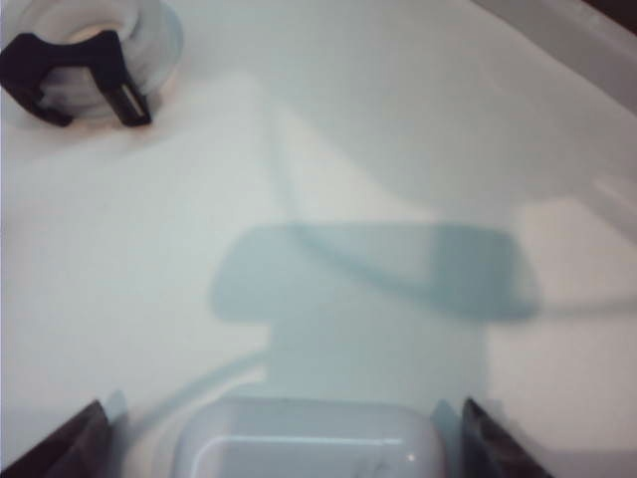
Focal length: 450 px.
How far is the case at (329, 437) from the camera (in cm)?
9.3
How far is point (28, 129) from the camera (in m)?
0.12
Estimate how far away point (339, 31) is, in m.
0.13
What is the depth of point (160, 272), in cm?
10.7
